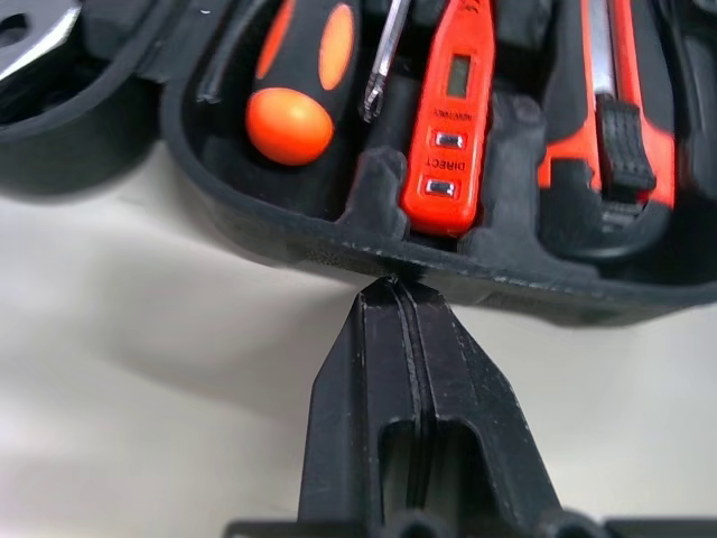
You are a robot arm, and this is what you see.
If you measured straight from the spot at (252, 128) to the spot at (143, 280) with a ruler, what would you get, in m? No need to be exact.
0.04
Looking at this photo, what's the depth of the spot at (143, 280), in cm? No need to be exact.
11
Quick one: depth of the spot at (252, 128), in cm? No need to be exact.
10
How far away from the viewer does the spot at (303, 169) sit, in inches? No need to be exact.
4
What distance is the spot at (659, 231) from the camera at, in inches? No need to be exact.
4
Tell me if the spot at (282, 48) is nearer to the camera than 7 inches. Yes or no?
yes
